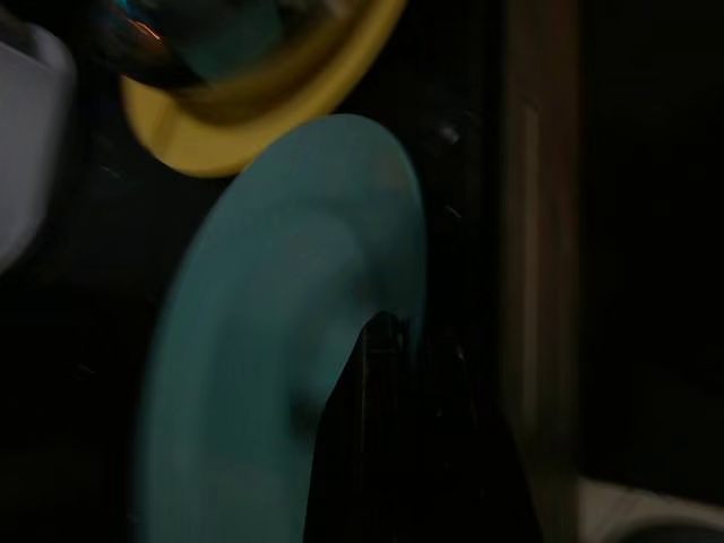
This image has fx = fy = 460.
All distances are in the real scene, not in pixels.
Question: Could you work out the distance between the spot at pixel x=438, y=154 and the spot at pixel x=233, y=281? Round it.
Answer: 11 centimeters.

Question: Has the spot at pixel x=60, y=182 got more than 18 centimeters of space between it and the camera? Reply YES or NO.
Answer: YES.

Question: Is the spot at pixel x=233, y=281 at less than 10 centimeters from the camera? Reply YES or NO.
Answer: NO.

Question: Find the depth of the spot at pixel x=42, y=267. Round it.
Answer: 34 centimeters.

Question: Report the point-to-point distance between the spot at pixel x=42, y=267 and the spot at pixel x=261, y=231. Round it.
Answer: 25 centimeters.

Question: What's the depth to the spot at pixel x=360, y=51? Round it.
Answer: 19 centimeters.

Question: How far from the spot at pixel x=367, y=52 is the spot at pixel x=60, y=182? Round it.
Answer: 29 centimeters.

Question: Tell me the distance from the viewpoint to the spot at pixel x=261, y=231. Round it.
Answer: 20 centimeters.

